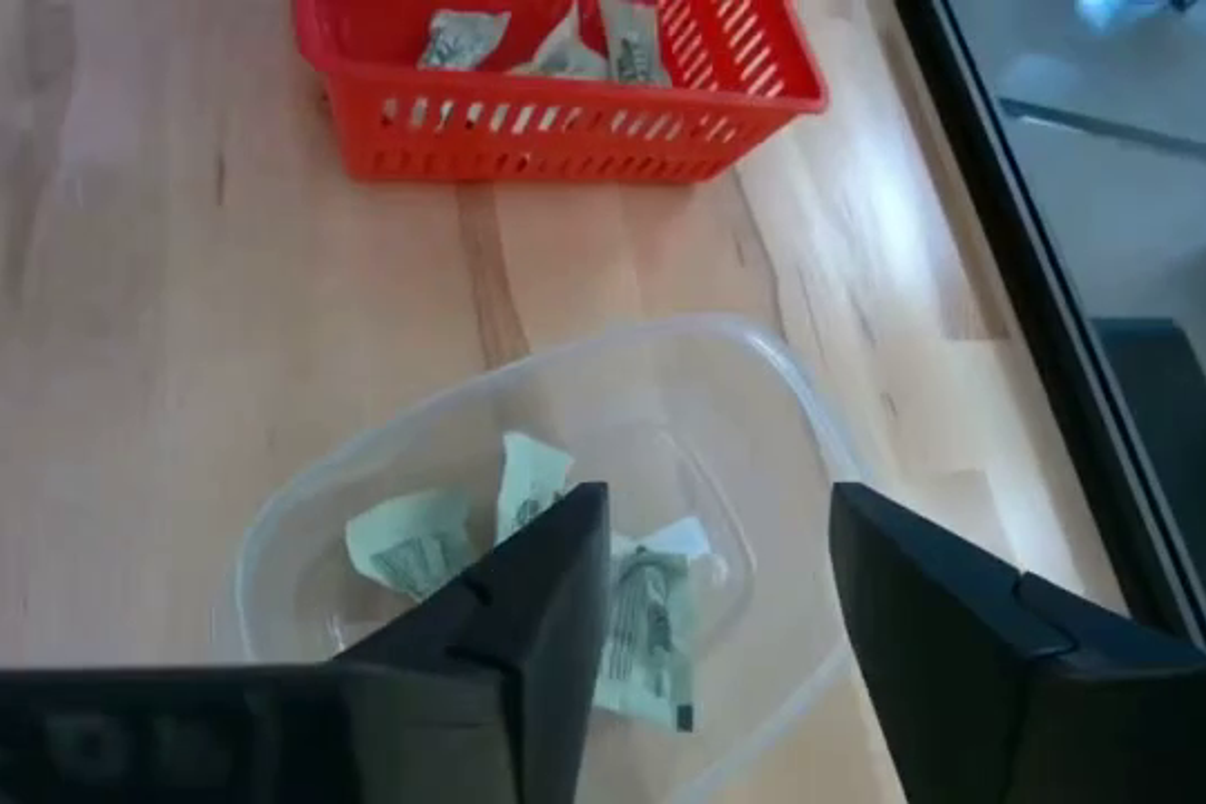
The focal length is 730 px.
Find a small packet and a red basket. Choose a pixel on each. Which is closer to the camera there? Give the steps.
Small packet: at (452, 48), depth ~ 22.7 cm
Red basket: at (432, 123), depth ~ 19.0 cm
Comparison: 19.0 < 22.7
Closer: red basket
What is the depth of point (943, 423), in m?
0.28
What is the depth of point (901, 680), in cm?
8.5
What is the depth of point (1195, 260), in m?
2.01
